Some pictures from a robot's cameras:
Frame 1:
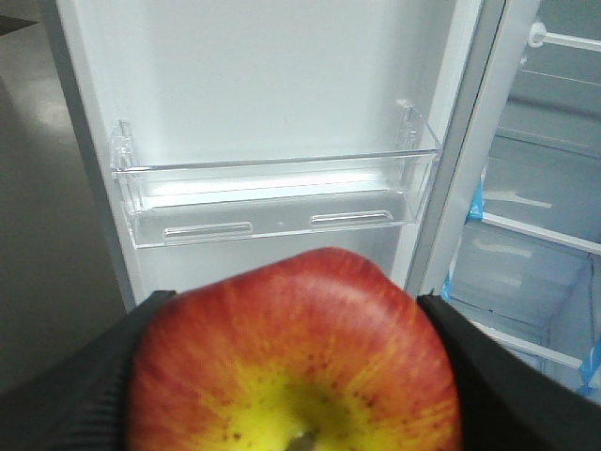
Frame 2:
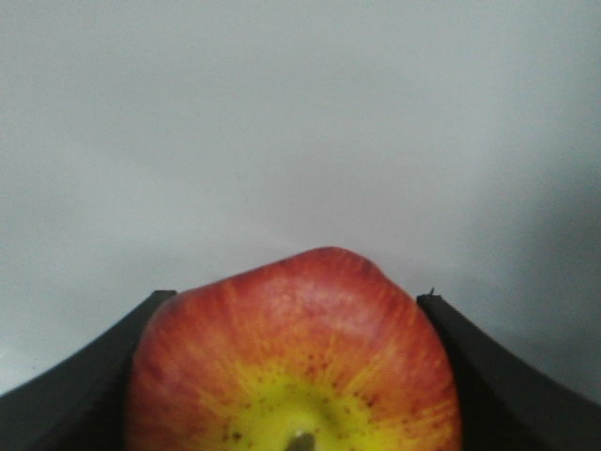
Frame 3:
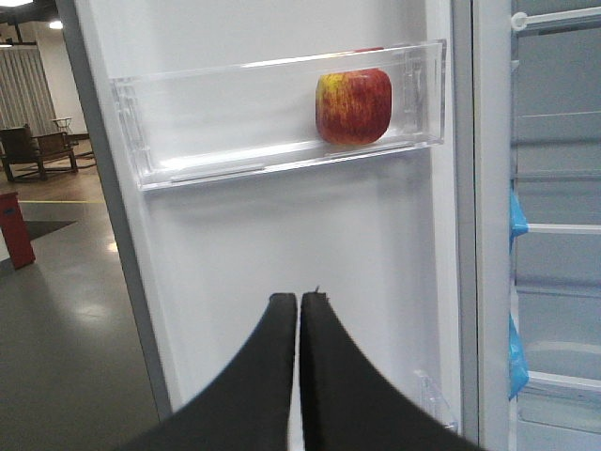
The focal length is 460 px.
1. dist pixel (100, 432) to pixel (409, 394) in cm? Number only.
149.3
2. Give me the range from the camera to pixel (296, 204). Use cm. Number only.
48.6
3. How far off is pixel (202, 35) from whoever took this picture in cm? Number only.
41.7
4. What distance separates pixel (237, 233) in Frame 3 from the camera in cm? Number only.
48.1
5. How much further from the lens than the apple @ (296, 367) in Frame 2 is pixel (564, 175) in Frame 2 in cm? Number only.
5.8
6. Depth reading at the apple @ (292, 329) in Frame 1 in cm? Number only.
8.3
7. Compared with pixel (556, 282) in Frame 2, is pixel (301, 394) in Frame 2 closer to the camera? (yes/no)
Yes
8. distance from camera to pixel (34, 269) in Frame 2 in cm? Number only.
14.2
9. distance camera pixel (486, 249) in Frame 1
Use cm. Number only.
117.7
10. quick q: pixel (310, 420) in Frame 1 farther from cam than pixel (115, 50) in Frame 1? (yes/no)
No
